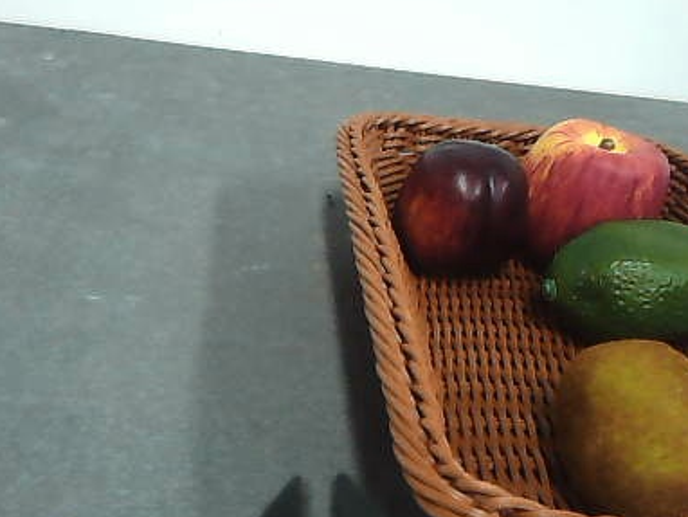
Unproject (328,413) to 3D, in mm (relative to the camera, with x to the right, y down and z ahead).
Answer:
(-6, 61, 318)

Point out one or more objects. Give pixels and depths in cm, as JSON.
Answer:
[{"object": "red fruit", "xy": [595, 182], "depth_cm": 38.2}, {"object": "orange-brown fruit", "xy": [651, 431], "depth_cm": 25.7}, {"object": "green avocado-like fruit", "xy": [642, 278], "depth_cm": 34.3}, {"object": "dark purple fruit", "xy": [461, 206], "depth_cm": 37.5}]

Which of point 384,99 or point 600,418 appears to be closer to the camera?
point 600,418

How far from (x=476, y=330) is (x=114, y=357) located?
15.9 cm

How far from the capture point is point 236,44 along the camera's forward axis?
2.338ft

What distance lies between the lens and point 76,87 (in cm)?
59.2

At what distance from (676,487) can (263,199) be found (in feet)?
0.957

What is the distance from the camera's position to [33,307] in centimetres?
35.2

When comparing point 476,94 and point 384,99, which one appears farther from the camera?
point 476,94

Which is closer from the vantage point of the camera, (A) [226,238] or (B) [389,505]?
(B) [389,505]

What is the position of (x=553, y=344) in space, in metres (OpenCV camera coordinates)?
(0.095, 0.039, 0.371)

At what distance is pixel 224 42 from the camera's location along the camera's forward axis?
71.1 cm

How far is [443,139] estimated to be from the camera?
0.443 meters

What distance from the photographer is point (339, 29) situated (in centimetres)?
71.5

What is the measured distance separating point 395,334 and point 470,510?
0.076 metres

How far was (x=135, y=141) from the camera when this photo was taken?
1.714ft

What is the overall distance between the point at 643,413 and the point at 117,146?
36.5cm

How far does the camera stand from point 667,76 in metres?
0.762
